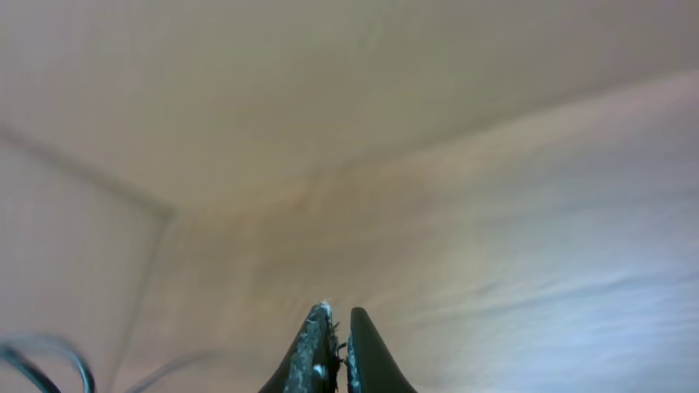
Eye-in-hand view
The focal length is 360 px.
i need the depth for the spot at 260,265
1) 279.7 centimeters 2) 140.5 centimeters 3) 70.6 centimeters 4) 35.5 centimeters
3
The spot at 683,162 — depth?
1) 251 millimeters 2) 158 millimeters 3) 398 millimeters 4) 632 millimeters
3
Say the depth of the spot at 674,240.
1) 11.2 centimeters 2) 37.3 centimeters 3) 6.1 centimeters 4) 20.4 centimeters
2
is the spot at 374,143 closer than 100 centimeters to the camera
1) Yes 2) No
1
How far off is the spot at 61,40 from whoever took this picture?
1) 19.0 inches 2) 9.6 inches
1
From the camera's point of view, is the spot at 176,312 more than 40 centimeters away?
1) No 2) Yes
2
